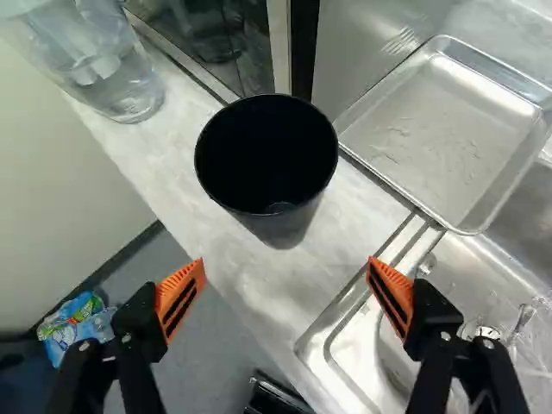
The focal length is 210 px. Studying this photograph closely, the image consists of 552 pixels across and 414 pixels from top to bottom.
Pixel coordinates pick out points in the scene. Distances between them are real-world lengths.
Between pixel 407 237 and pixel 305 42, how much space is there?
236 millimetres

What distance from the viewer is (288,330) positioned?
235 mm

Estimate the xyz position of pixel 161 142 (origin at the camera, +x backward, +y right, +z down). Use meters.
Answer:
(-0.329, -0.198, -0.118)

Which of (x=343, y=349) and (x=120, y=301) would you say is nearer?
(x=343, y=349)

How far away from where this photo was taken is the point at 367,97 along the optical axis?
0.312m

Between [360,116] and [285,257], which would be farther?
[360,116]

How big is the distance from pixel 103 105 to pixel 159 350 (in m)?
0.373

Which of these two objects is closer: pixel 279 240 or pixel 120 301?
pixel 279 240

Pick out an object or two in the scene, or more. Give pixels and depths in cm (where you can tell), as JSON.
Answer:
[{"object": "black cup", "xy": [281, 227]}, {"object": "shallow metal tray", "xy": [430, 130], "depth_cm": 30.7}]

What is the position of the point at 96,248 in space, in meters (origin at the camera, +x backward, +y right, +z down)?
(-0.979, -0.915, 0.165)

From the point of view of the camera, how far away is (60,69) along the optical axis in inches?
9.72

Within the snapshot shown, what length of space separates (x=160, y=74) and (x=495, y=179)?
56.7 cm

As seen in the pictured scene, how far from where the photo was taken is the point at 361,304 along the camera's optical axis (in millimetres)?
236

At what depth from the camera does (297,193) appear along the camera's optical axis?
0.253m

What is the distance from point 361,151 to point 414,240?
14.4cm

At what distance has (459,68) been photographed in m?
0.343

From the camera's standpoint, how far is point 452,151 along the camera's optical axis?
0.962 ft

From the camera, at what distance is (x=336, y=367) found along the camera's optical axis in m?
0.220
